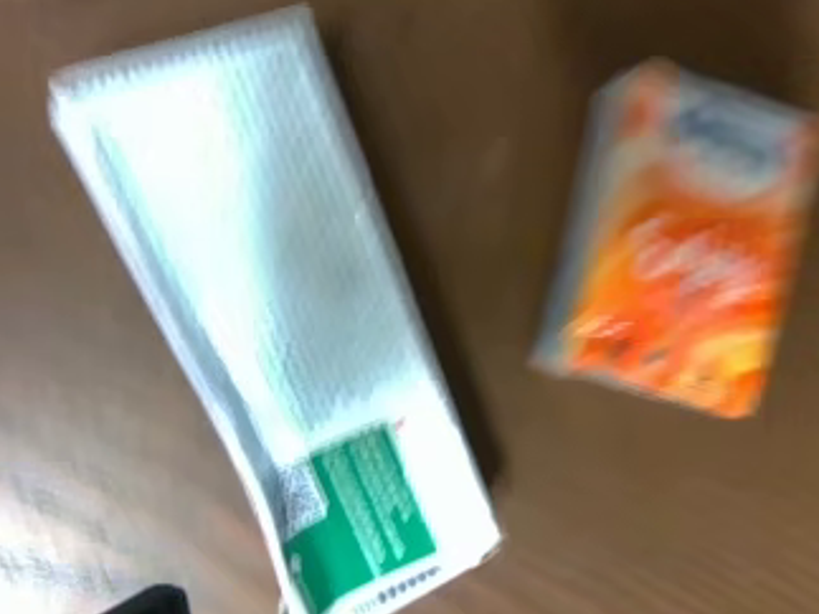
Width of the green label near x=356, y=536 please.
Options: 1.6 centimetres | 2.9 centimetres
2.9 centimetres
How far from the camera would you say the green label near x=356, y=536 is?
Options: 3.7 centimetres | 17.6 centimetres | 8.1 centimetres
17.6 centimetres
